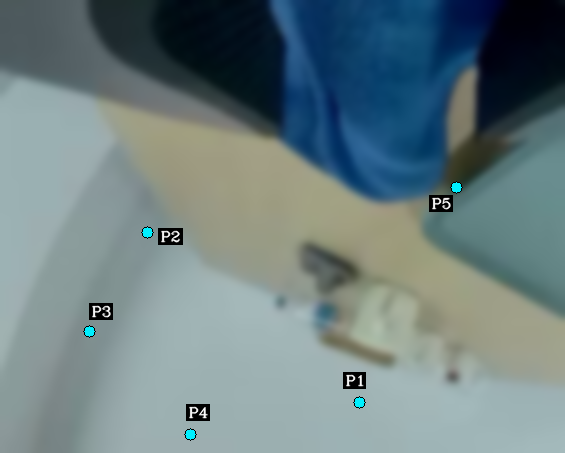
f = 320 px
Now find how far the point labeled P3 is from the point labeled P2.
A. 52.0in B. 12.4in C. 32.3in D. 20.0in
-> B
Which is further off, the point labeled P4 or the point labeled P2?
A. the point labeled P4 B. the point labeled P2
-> B
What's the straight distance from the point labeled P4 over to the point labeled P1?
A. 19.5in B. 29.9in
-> A
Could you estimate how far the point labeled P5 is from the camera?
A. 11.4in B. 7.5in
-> B
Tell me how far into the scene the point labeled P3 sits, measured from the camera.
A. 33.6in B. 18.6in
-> A
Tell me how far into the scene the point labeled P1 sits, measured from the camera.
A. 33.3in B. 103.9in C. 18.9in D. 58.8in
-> A
